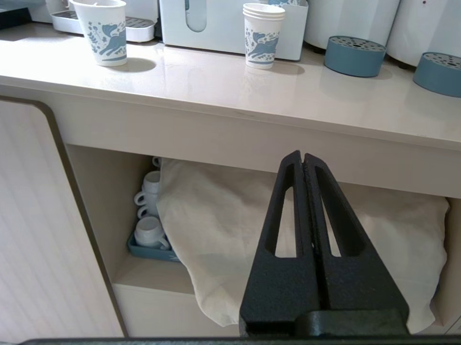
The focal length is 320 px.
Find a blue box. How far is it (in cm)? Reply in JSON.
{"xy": [148, 253], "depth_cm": 79.2}
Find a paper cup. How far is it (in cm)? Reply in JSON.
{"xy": [101, 17], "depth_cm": 46.2}
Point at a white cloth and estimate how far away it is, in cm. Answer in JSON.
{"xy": [214, 195], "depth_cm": 75.6}
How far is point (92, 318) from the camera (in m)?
0.812
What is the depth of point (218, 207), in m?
0.749
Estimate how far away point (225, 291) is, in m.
0.751
